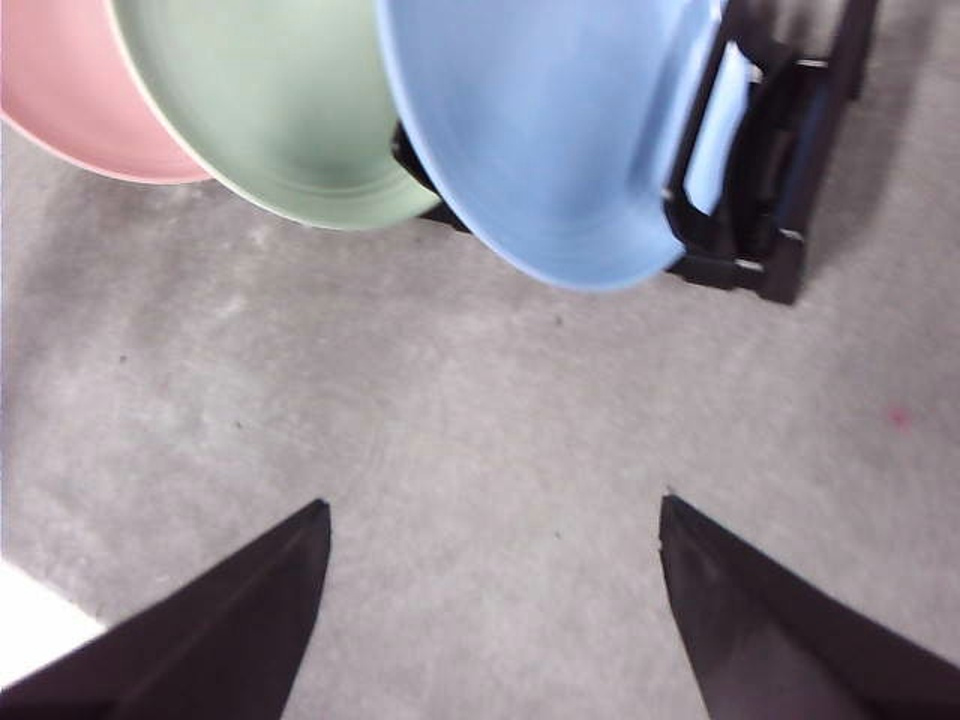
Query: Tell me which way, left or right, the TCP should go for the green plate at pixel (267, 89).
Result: Left
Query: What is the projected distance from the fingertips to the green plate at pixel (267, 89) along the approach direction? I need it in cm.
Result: Approx. 25.4 cm
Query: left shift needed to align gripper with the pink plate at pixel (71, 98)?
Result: Yes
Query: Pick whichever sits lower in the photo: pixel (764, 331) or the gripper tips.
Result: The gripper tips
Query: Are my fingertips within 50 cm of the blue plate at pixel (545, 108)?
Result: Yes
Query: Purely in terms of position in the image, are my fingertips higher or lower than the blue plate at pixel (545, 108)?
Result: Lower
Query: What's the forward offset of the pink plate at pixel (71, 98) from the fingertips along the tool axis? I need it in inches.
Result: Approx. 12.4 in
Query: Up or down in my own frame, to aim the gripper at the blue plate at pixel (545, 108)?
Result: Up
